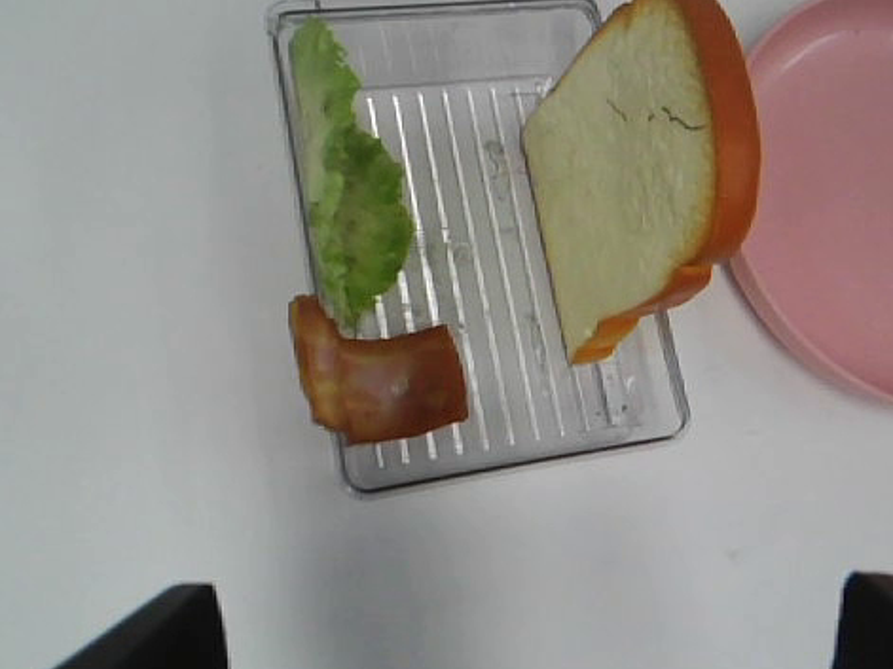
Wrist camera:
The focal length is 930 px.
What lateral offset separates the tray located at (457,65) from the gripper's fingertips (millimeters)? Left: 26 mm
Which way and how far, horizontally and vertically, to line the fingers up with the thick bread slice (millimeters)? Right: 42 mm, up: 41 mm
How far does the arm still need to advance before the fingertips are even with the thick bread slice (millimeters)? 227 mm
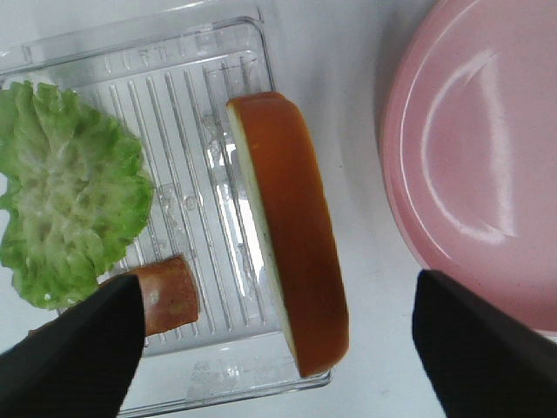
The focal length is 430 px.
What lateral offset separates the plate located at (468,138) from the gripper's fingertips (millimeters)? Right: 111 mm
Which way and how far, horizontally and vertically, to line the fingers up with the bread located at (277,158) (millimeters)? Right: 0 mm, up: 38 mm
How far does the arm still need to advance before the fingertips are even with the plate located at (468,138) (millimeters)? 137 mm
